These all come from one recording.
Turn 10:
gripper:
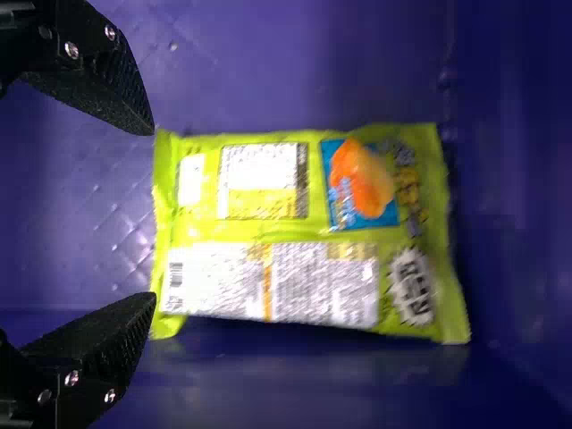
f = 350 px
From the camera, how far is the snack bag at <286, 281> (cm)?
The snack bag at <286, 281> sits about 24.0 centimeters away.
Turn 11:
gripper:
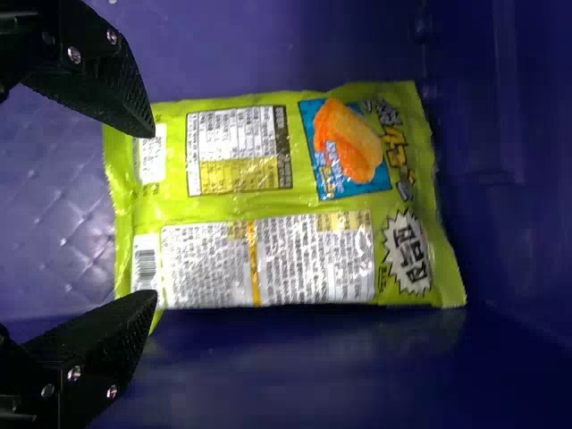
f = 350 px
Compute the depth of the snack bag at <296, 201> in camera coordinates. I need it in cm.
Roughly 21.8 centimeters from the viewpoint.
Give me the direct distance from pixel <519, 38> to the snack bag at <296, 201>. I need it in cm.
Best guess: 14.6 centimeters.
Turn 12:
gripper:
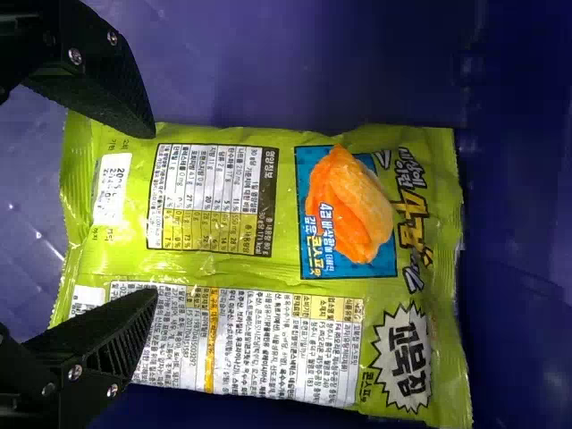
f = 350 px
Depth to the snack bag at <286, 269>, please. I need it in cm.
Somewhere near 17.2 centimeters.
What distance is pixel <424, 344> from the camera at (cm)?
Estimated at 17.7 centimeters.
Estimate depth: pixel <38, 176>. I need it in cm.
About 23.4 centimeters from the camera.
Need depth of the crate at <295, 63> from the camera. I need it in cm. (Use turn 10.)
Looks like 30.0 centimeters.
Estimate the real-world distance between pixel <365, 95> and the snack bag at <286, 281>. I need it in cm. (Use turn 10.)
I get 16.6 centimeters.
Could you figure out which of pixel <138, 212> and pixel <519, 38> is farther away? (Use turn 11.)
Pixel <138, 212> is more distant.
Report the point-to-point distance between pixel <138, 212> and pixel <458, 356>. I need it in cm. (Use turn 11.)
Close to 20.0 centimeters.
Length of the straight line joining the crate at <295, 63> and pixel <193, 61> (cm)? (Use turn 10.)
Approximately 9.3 centimeters.
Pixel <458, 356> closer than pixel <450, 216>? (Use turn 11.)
yep
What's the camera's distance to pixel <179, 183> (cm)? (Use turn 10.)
Somewhere near 27.3 centimeters.
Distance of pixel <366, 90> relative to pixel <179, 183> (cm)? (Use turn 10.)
That's roughly 17.0 centimeters.
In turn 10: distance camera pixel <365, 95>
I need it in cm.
29.0 centimeters, roughly.
